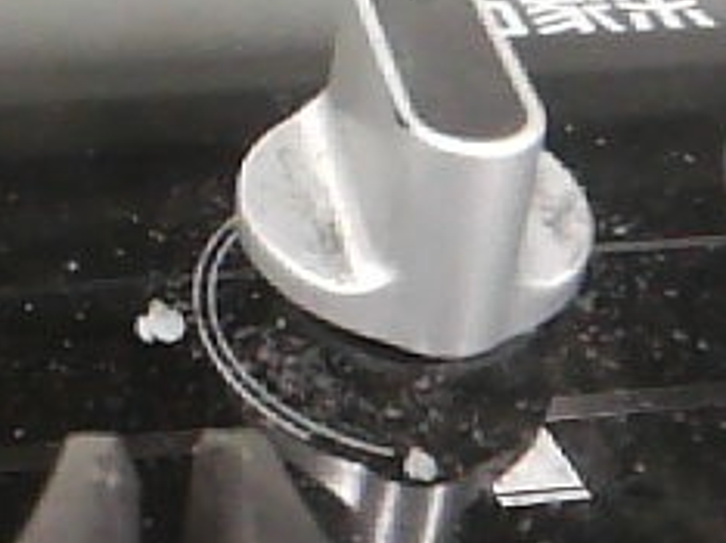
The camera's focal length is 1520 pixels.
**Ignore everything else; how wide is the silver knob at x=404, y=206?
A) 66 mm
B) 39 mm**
B

